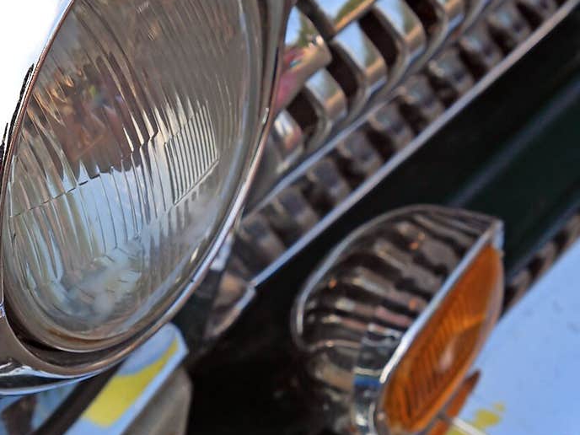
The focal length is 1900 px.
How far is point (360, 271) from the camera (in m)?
0.85
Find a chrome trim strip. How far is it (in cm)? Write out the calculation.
Pixel: (384, 163)
Opposite edges: (233, 273), (574, 6)
Apparent span = sqrt((574 - 233)**2 + (273 - 6)**2) = 433 px
Physical span ~ 19.8 cm
Distance = focal length * physical span / apparent span = 1900 * 19.8 / 433 = 86.9 cm
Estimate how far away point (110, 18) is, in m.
0.63
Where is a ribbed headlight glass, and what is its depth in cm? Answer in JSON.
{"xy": [131, 136], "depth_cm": 64.3}
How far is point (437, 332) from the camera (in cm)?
82.9
